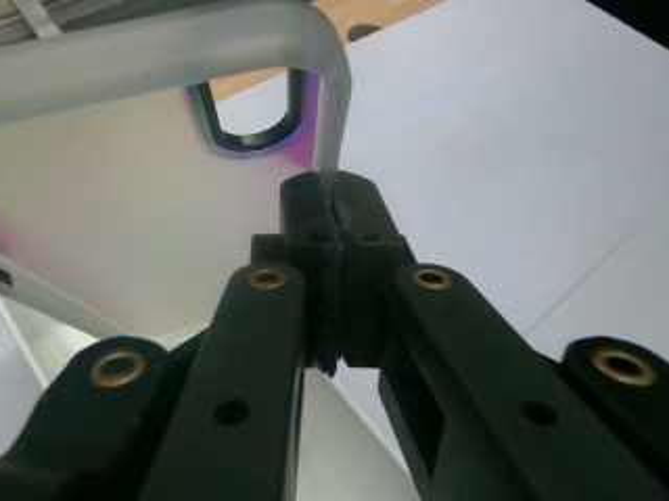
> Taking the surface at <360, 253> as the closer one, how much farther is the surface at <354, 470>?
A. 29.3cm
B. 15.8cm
B. 15.8cm
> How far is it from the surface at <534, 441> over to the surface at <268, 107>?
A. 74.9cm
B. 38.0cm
B. 38.0cm
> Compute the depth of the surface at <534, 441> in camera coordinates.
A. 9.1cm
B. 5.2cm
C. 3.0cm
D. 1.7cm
B. 5.2cm
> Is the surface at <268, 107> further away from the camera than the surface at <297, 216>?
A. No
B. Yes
B. Yes
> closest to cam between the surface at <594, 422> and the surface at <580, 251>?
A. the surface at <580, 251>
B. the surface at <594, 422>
B. the surface at <594, 422>
